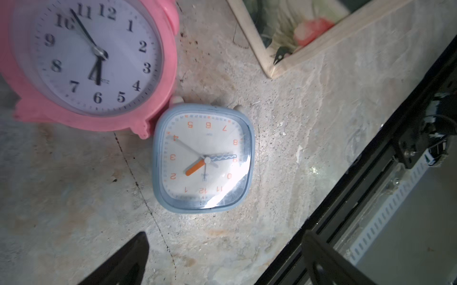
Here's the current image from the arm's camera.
1. Does the TCP fall short of the blue square alarm clock at <204, 158> after 90 mm along its heading?
nope
2. Along the gripper frame's vertical axis, how far is the blue square alarm clock at <204, 158> from where the gripper points? Reply in plain English.
Aligning the fingers with the blue square alarm clock at <204, 158>, as seen in the wrist camera, takes a vertical move of 12 mm up.
3. Sideways and up-down adjustment to point the claw at the pink round alarm clock at <91, 59>? Reply in plain English.
Lining up the fingers on the pink round alarm clock at <91, 59> means moving them 100 mm left and 88 mm up.
4. how far sideways is the blue square alarm clock at <204, 158> from the tool tip
Reply in plain English.
The side-to-side move that centers the gripper on the blue square alarm clock at <204, 158> is 20 mm left.
5. if the hand moves 40 mm straight ahead, does it still fall short of the pink round alarm clock at <91, 59>
yep
